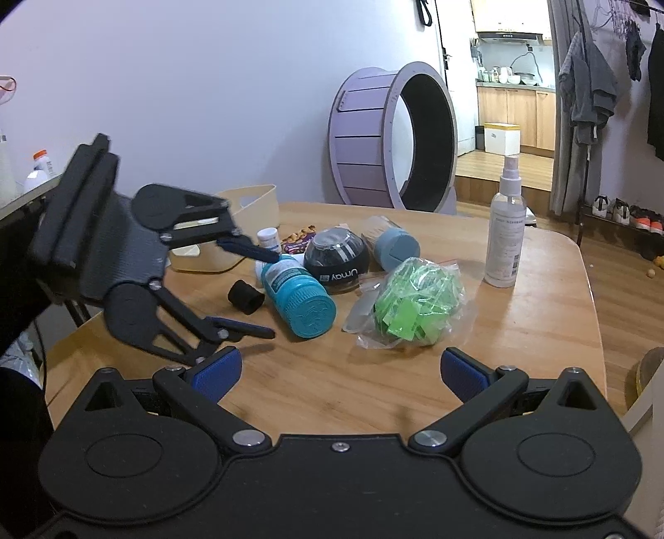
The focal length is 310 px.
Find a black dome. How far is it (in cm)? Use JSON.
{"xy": [336, 259], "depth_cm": 31.0}
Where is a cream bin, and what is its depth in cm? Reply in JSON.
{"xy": [253, 207], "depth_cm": 43.5}
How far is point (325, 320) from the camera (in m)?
0.270
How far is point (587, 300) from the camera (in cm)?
25.2
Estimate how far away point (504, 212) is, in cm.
26.2
